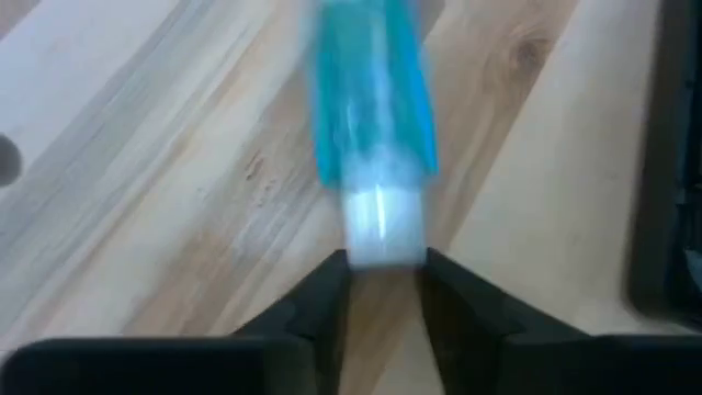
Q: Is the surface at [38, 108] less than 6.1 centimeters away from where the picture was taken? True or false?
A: False
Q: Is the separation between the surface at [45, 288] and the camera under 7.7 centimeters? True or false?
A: False
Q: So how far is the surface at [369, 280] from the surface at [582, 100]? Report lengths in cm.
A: 9.8 centimeters
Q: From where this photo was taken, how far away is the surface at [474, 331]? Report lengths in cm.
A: 6.7 centimeters
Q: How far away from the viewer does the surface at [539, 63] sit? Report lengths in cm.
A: 12.7 centimeters
